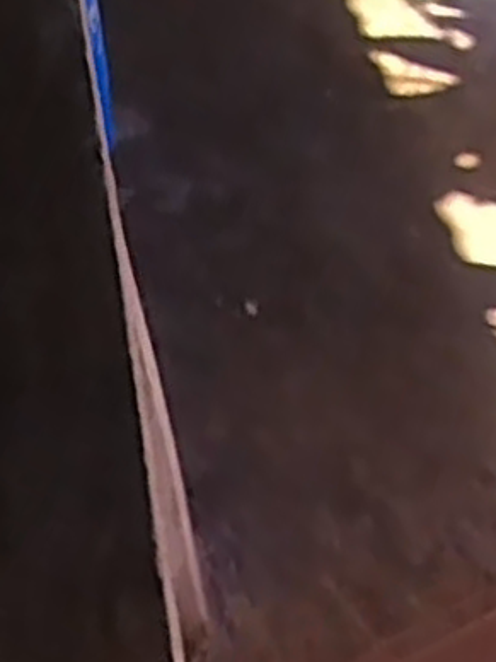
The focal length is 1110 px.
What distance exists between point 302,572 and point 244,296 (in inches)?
17.19

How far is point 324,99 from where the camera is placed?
193.3 centimetres

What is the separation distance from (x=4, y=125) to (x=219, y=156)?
103.6cm

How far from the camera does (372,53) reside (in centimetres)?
200.2

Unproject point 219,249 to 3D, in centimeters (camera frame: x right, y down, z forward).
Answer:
(-4.7, -13.1, 179.3)

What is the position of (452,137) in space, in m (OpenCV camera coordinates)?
(0.344, -0.325, 1.860)

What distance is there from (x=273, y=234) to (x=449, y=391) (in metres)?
0.40

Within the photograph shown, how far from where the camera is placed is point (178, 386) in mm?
1567

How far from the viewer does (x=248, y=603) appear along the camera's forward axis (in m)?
1.41

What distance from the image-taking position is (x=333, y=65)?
1.99 metres

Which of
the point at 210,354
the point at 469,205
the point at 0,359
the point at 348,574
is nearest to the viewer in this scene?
the point at 0,359

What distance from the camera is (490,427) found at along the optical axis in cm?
156.1

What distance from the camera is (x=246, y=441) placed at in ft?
5.03

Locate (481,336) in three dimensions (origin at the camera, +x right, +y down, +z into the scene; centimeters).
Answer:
(33.5, 0.4, 164.5)

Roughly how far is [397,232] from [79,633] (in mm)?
1225

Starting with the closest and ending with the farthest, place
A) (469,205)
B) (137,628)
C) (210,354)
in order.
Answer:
(137,628)
(210,354)
(469,205)

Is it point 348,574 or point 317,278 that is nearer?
point 348,574

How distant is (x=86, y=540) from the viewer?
2.164 ft

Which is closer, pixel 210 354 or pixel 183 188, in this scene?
pixel 210 354

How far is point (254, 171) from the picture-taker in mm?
1859

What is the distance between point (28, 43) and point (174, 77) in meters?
1.01

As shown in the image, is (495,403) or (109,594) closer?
(109,594)

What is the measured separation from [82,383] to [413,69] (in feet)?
4.62
